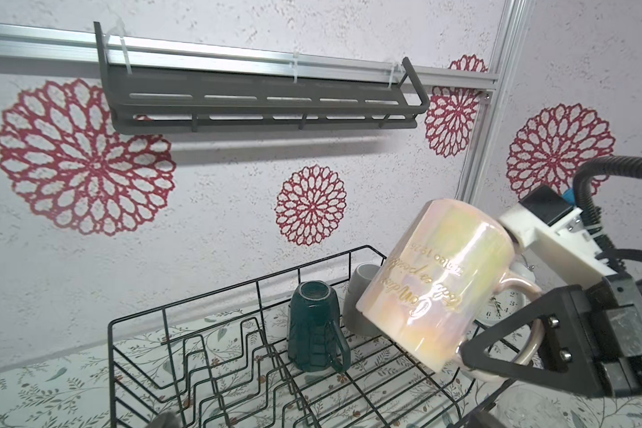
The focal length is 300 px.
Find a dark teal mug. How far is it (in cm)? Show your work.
Location: (314, 325)
Edge pixels: (319, 281), (319, 371)
Span in pixels = 371 − 281 = 90 px
Actual span ≈ 13.1 cm
Depth = focal length × actual span / span in pixels = 300 × 13.1 / 90 = 43.7 cm
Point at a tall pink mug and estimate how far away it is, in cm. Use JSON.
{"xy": [435, 288], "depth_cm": 19.7}
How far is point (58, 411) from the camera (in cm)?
40.9
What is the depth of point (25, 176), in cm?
39.1
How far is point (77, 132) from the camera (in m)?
0.399
